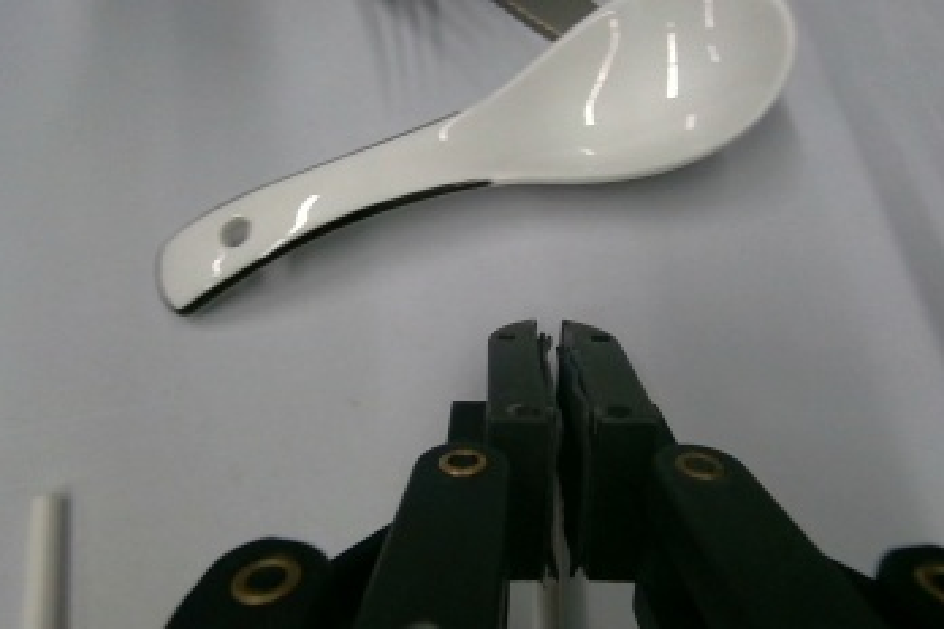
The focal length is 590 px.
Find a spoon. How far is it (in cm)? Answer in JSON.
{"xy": [657, 79], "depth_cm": 12.7}
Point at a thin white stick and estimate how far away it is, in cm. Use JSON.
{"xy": [47, 508], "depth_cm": 10.5}
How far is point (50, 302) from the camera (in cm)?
11.8
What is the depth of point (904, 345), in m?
0.117
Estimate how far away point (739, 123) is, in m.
0.114
